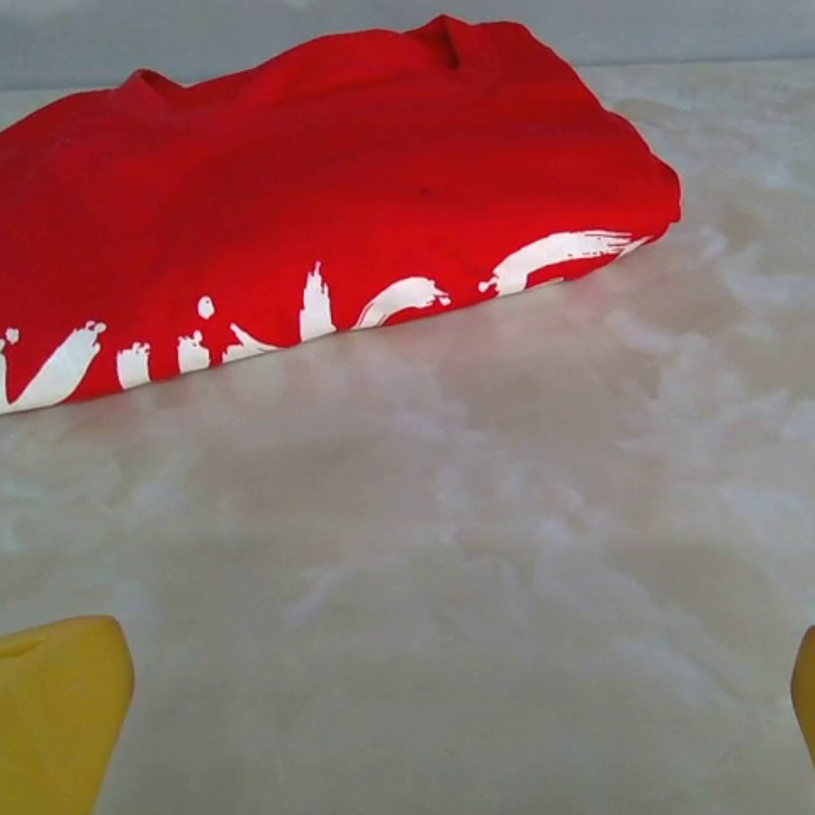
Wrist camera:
Q1. If the gripper were to line up with the red cloth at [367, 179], would it shift left or right? Tell me briefly.
A1. Left, that's it.

Q2. Distance the end effector must still advance to draw level with the red cloth? Tell me briefly.
A2. The red cloth is 158 mm ahead.

Q3. From the gripper's perspective, how far above or below its aim is the red cloth? Tell me briefly.
A3. 45 mm up.

